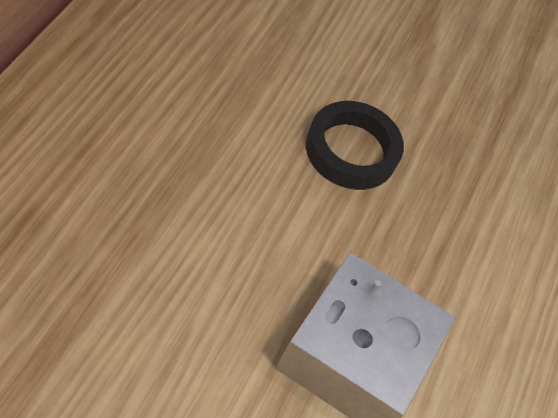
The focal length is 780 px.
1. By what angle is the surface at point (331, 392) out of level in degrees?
~90 deg
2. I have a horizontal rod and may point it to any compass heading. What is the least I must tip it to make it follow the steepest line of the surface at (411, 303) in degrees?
~0 deg
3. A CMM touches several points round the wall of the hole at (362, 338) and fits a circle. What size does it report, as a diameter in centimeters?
~1.9 centimeters
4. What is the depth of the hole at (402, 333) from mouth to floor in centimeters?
~0.4 centimeters
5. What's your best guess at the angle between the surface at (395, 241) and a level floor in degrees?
~0 deg
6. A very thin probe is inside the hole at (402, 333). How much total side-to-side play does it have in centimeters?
~3.4 centimeters
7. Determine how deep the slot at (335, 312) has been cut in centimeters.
~1.0 centimeters
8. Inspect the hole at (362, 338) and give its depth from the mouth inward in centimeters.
~2.1 centimeters
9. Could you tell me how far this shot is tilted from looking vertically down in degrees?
~35 deg
